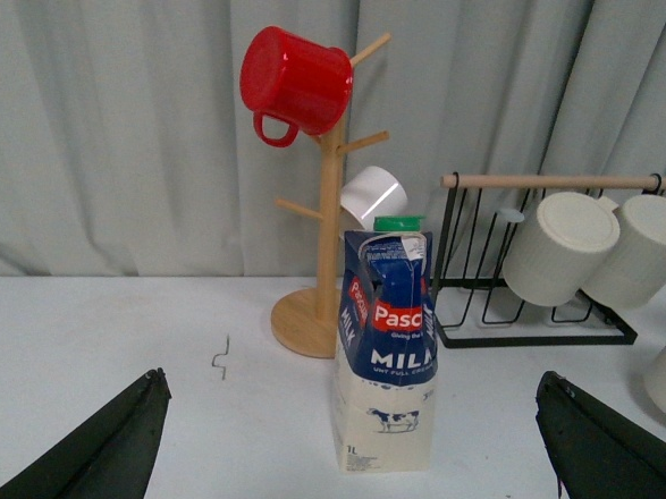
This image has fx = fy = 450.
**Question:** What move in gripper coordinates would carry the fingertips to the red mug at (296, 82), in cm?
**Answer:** In the tool frame, the offset from the fingertips to the red mug at (296, 82) is 1.3 centimetres to the left, 2.7 centimetres up and 29.4 centimetres forward.

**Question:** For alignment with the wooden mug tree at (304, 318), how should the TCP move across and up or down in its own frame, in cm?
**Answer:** Go 0.7 centimetres to the left and 23.5 centimetres down.

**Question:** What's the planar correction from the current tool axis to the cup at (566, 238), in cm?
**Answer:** Aligning the claw with the cup at (566, 238) in the gripper's frame takes 23.3 centimetres to the right and 10.5 centimetres down.

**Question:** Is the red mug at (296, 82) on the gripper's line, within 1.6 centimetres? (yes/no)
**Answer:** No

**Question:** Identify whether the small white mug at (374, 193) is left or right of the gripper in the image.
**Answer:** Right, no doubt.

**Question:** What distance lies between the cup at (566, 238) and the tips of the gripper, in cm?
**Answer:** Close to 39.1 centimetres.

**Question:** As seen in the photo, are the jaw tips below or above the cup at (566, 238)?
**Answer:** The jaw tips appear below the cup at (566, 238) in the photo.

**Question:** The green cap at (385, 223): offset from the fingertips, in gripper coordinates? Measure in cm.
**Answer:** The hand-frame displacement from the fingertips to the green cap at (385, 223) is 4.5 centimetres to the right, 4.8 centimetres down and 19.7 centimetres forward.

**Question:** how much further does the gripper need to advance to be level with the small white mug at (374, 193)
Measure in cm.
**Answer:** Around 37.3 centimetres forward.

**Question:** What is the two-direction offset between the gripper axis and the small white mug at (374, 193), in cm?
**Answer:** The sideways and vertical offset from the gripper's axis to the small white mug at (374, 193) is 6.6 centimetres to the right and 8.9 centimetres down.

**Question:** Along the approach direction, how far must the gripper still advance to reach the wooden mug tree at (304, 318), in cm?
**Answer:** Looks like 35.8 centimetres.

